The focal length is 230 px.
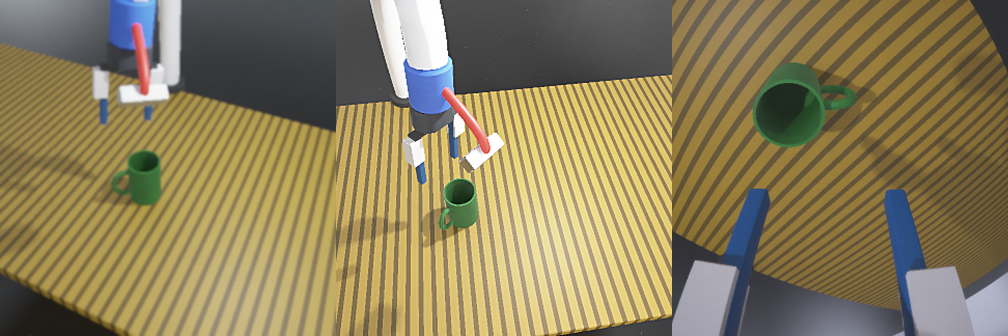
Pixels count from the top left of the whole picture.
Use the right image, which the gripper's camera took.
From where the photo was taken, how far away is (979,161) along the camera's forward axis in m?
0.396

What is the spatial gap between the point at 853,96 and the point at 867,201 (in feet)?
0.751

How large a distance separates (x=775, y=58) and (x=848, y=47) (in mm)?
91

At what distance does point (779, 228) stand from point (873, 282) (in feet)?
1.131

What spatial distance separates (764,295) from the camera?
7.049 ft

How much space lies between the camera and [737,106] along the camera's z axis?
11.13 inches

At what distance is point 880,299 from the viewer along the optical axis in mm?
690

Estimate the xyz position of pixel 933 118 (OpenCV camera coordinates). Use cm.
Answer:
(14.3, -7.5, 33.3)

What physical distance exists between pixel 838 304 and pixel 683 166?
271.6 cm

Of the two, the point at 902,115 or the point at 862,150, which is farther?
the point at 862,150

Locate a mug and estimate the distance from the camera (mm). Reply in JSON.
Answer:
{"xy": [794, 105], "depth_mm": 291}

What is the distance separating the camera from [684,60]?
23.2 cm

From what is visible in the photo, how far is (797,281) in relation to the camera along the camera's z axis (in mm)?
544

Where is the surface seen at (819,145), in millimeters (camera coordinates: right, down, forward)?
(-29, -32, 334)

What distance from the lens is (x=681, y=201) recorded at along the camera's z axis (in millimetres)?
355

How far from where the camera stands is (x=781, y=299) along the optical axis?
2.245 metres
